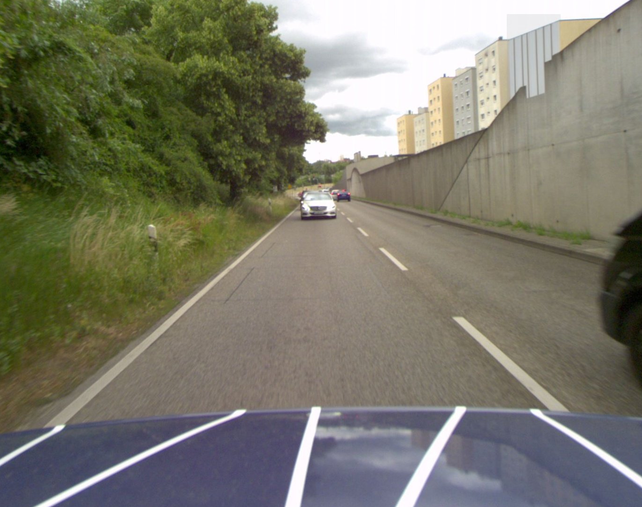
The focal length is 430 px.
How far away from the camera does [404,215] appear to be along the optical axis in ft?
78.0

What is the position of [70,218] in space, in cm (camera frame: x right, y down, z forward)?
(-445, -63, 759)

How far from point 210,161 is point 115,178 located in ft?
24.3

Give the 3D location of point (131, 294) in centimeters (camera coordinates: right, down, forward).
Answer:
(-267, 56, 617)

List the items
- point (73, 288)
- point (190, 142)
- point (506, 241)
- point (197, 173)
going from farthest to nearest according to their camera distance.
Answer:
point (190, 142), point (197, 173), point (506, 241), point (73, 288)

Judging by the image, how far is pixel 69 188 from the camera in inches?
329

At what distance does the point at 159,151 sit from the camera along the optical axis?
47.4ft

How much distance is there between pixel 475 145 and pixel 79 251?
13.9m

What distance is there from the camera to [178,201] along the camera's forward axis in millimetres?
13960

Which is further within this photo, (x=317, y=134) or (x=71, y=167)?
(x=317, y=134)

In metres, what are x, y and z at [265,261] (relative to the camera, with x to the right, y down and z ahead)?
(-1.30, 0.15, 10.35)

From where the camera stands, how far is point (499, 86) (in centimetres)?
7215

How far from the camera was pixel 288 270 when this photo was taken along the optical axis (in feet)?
29.6

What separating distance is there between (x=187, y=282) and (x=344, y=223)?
13279 millimetres

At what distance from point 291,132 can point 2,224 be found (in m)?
17.9

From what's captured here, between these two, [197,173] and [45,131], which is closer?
[45,131]

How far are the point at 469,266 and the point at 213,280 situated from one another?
200 inches

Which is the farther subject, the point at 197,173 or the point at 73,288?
the point at 197,173

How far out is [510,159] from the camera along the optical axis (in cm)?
1310

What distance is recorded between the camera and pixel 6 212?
581 centimetres

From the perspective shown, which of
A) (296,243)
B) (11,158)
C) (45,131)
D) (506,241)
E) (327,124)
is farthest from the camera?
(327,124)

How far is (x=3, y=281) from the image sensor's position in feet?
15.5

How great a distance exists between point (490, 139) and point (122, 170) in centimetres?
1169
